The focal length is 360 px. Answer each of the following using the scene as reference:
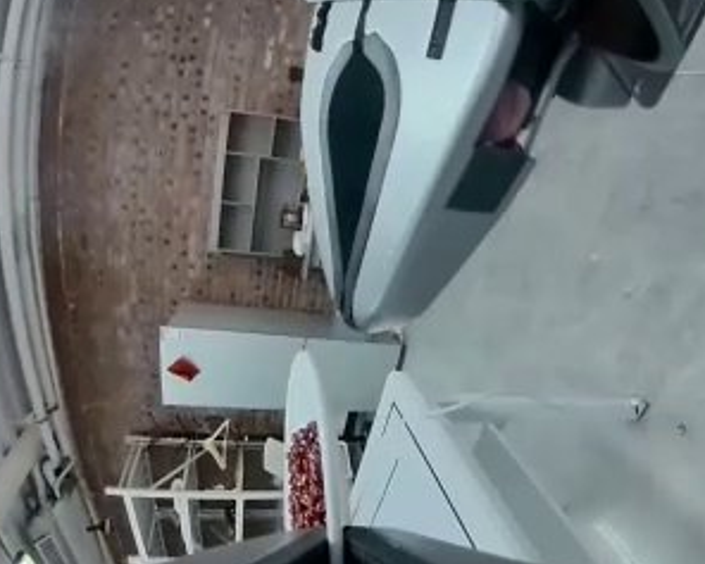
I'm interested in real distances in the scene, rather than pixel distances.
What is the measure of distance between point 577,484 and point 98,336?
293.9cm

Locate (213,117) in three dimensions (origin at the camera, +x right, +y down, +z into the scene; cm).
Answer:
(-83.5, -103.4, 211.7)

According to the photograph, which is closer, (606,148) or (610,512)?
(610,512)

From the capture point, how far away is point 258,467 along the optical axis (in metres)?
2.674

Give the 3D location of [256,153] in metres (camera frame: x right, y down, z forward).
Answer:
(-0.595, -0.822, 2.241)

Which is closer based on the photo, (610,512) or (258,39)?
(610,512)

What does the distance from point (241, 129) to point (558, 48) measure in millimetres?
2396

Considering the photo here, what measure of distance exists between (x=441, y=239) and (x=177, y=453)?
3.194 m

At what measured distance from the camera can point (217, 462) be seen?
8.221ft

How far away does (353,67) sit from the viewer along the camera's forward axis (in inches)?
4.29

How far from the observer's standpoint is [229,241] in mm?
2322

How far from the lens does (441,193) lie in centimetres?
8.4

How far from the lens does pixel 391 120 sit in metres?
0.090

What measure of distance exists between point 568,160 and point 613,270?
0.501 m

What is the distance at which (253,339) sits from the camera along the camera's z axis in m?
1.998

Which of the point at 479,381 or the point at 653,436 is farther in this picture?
the point at 479,381

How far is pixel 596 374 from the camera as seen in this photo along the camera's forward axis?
1127 millimetres

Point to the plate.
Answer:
(306, 431)
